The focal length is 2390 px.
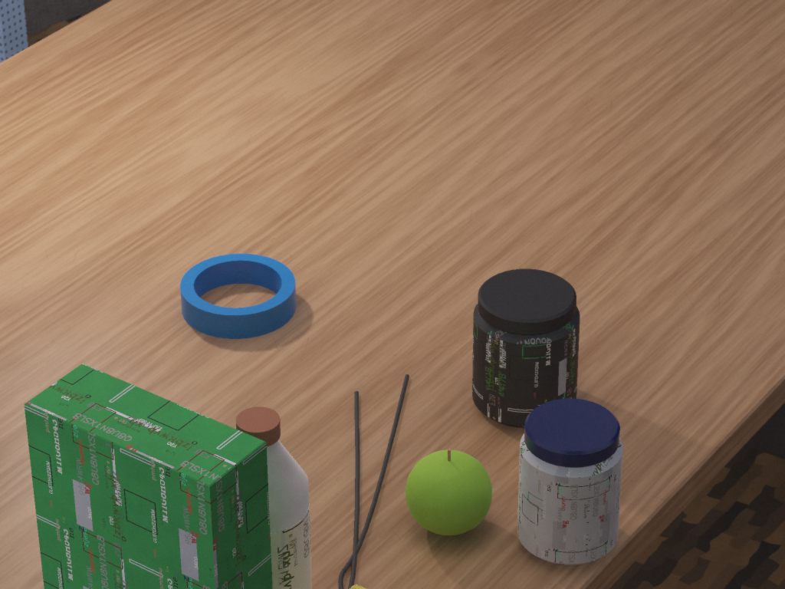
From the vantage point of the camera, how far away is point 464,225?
2.186 metres

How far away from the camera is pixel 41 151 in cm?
230.6

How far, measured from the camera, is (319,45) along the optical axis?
8.176ft

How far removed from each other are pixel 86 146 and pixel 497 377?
1.975ft

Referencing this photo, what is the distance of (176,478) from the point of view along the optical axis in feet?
4.977

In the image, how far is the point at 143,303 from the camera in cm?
207.9

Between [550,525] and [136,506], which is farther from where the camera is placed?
[550,525]

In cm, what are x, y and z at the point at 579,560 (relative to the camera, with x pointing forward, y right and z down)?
(176.5, 13.8, 19.6)

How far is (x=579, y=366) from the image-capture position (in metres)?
1.993

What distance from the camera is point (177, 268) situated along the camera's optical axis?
2.126 metres

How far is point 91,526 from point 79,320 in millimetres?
485

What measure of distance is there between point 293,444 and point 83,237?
377 mm

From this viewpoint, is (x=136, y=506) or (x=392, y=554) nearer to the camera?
(x=136, y=506)

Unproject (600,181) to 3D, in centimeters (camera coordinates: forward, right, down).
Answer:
(225.2, 19.6, -10.6)

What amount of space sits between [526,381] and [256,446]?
15.90 inches

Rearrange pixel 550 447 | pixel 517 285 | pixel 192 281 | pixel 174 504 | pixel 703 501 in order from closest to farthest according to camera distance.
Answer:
pixel 174 504 → pixel 550 447 → pixel 517 285 → pixel 192 281 → pixel 703 501

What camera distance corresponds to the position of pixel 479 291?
189.9 centimetres
